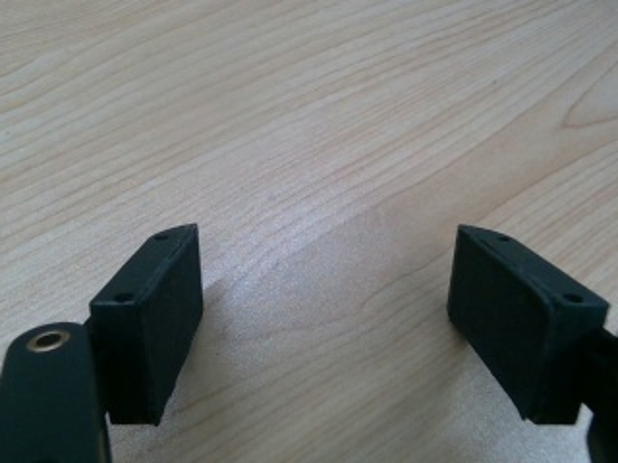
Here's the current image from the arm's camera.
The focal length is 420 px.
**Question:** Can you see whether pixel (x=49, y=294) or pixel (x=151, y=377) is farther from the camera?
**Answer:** Pixel (x=49, y=294) is farther.

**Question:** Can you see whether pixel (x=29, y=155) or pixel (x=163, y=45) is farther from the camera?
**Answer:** Pixel (x=163, y=45) is farther.

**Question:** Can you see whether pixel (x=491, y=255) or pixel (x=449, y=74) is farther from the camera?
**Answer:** Pixel (x=449, y=74) is farther.

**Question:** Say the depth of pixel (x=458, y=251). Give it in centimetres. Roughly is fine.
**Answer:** Somewhere near 10cm.

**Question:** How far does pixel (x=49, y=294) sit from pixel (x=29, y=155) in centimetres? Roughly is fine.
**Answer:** Around 5cm, point to point.

